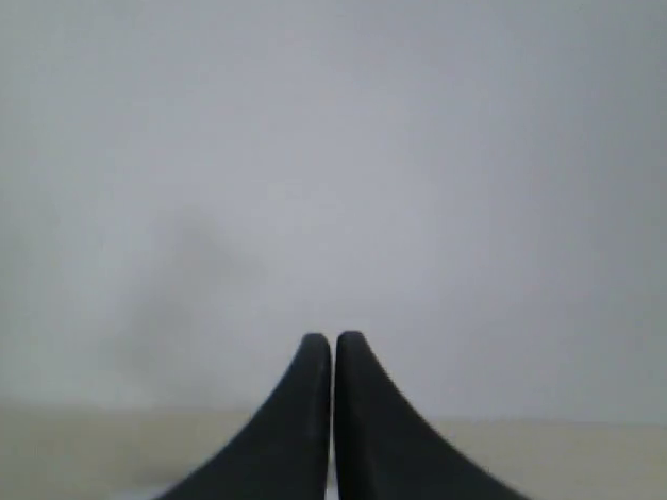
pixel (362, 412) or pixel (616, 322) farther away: pixel (616, 322)
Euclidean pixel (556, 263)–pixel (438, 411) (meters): 0.244
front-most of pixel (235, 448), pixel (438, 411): pixel (235, 448)
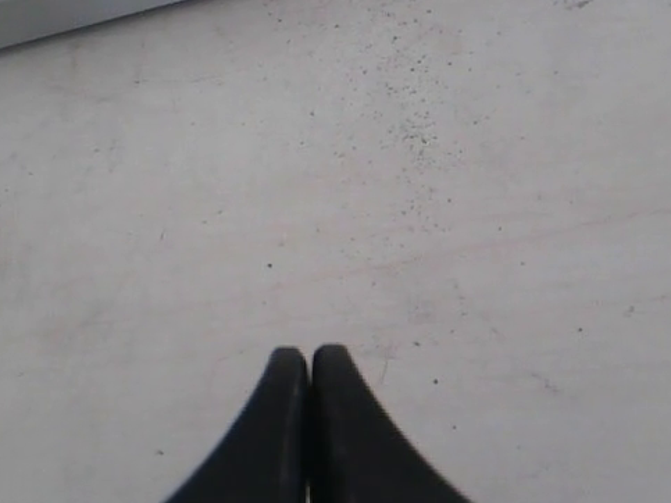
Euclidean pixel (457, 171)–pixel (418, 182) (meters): 0.013
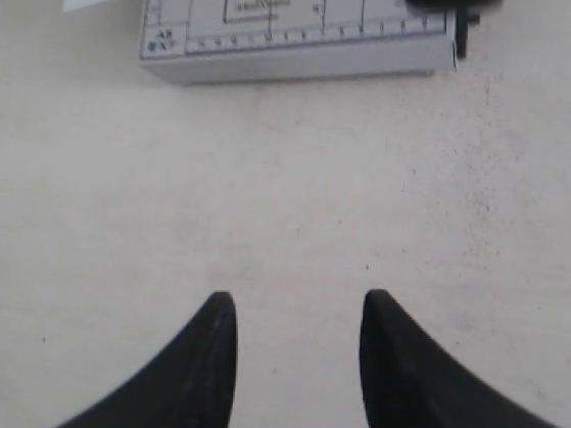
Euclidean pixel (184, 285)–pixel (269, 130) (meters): 0.104
